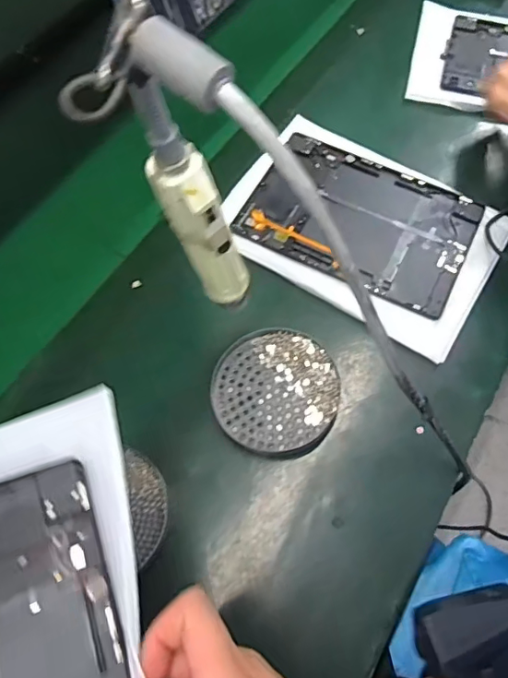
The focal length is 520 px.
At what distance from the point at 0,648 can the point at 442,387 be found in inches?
14.66

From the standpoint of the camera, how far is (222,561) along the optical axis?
42.8 centimetres

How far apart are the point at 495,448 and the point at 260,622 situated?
0.939 meters

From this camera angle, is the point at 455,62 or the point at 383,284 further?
the point at 455,62

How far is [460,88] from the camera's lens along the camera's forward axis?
2.049ft

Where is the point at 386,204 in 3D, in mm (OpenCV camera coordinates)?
(148, -149, 558)

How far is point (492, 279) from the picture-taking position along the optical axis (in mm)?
508

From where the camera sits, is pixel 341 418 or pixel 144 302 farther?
pixel 144 302

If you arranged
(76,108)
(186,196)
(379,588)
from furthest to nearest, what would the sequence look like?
(379,588), (186,196), (76,108)

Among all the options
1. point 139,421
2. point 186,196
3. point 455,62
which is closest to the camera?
point 186,196

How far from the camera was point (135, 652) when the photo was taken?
284 mm

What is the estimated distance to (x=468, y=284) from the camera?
50.8cm

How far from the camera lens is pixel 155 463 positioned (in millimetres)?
469

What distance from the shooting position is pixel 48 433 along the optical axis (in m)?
0.335

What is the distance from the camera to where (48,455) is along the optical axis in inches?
13.04

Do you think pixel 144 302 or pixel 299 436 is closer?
pixel 299 436

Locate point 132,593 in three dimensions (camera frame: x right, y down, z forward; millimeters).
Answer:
(-64, 137, 293)

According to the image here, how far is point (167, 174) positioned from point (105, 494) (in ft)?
0.610

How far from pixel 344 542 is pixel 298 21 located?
67.0cm

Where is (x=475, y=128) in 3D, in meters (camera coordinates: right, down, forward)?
(0.273, -0.259, 0.605)

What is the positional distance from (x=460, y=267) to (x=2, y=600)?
46.3 cm

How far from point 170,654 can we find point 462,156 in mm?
578

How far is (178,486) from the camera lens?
1.523 ft
